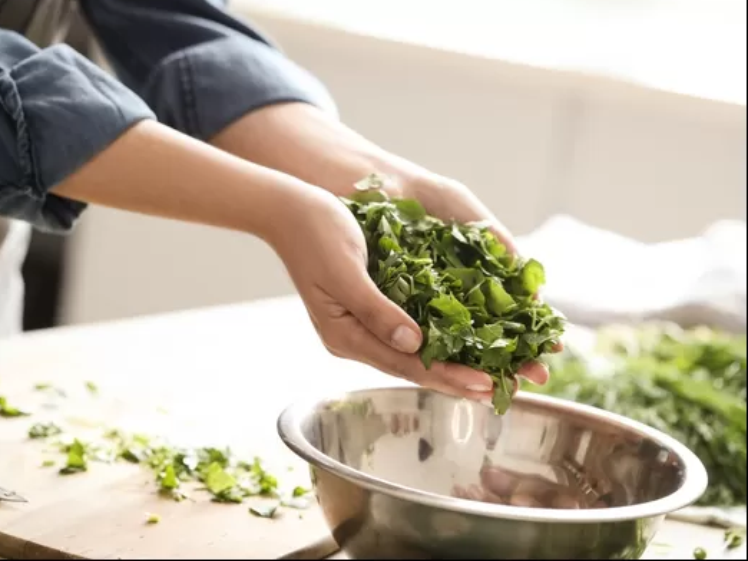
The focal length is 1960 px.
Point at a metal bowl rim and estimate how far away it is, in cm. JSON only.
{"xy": [496, 510], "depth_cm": 101.0}
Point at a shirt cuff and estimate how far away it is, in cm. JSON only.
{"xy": [45, 137], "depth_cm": 117.5}
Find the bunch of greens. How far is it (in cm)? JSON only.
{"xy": [457, 287], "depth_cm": 115.4}
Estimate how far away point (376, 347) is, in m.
1.13
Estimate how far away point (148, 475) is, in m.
1.23
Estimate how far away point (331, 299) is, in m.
1.13
